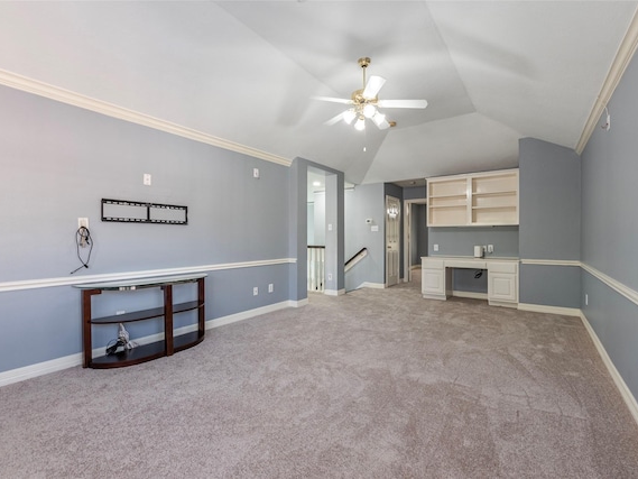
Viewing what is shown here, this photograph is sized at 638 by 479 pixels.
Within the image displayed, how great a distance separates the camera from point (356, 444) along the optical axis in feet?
6.00

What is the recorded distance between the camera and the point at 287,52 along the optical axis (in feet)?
11.2

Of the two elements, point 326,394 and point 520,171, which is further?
point 520,171

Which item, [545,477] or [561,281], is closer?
[545,477]

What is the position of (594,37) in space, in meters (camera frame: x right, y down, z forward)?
(1.91, -1.39, 2.08)

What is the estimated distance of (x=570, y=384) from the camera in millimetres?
2491

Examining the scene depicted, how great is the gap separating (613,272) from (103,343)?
4881 mm

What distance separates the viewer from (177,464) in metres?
1.70

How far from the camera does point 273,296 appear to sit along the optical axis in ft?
17.1

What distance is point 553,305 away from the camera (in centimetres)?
479

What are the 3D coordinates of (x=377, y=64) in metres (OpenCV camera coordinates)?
(0.66, -1.97, 3.47)

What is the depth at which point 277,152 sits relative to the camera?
5.04 m

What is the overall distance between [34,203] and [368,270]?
618 centimetres

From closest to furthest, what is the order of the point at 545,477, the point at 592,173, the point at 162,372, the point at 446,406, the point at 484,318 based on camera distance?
the point at 545,477 → the point at 446,406 → the point at 162,372 → the point at 592,173 → the point at 484,318

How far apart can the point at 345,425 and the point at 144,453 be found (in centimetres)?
119

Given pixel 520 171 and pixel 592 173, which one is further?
pixel 520 171

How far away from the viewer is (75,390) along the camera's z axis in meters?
2.56

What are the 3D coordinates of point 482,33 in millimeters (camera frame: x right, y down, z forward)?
(1346, -1690, 2492)

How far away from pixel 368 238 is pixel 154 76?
18.3ft

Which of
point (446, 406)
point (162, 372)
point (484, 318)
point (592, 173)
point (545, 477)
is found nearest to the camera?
point (545, 477)

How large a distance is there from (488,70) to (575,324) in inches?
140

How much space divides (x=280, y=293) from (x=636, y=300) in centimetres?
439

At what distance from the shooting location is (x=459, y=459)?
1685mm
